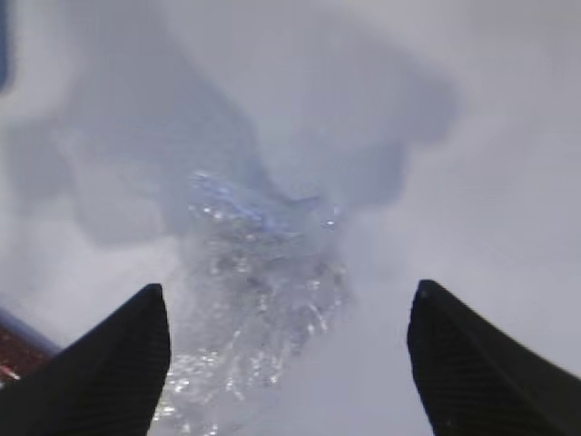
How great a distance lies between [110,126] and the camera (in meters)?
0.149

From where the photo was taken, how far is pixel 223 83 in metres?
0.153

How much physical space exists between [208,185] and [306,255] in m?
0.048

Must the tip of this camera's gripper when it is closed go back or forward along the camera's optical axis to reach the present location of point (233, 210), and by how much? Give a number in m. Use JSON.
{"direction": "forward", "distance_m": 0.044}

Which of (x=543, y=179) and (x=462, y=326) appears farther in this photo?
(x=543, y=179)

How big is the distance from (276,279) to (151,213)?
54mm

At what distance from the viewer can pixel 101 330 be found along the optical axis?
9.1cm

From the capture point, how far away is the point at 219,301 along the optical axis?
17.3cm

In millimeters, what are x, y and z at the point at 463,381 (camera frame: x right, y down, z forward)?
(34, 36, 90)

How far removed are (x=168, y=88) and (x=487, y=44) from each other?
120 mm

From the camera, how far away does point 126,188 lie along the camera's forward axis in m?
0.155

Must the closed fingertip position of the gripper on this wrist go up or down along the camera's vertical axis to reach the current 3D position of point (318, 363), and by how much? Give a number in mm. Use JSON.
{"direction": "down", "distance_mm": 44}

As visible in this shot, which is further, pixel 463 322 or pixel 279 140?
pixel 279 140

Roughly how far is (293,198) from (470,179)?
0.075 meters

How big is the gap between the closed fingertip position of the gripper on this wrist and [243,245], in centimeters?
5.2

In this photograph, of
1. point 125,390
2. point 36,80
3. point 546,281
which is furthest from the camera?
point 546,281

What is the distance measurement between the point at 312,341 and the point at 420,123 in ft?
0.326

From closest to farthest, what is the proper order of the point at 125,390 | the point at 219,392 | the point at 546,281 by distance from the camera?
1. the point at 125,390
2. the point at 219,392
3. the point at 546,281

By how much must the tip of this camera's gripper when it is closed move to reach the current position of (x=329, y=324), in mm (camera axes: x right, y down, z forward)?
(17, 27, 66)

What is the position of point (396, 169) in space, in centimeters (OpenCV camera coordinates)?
(4.1, -1.2, 17.7)

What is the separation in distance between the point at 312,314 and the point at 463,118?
100 millimetres

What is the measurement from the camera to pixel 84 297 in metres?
0.161

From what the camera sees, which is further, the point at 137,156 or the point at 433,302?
the point at 137,156

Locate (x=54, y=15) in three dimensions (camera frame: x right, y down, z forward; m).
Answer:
(-0.073, -0.057, 0.137)

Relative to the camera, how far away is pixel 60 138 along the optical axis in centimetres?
14.6

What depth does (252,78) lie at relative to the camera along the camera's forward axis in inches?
6.11

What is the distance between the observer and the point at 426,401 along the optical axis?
0.359 ft
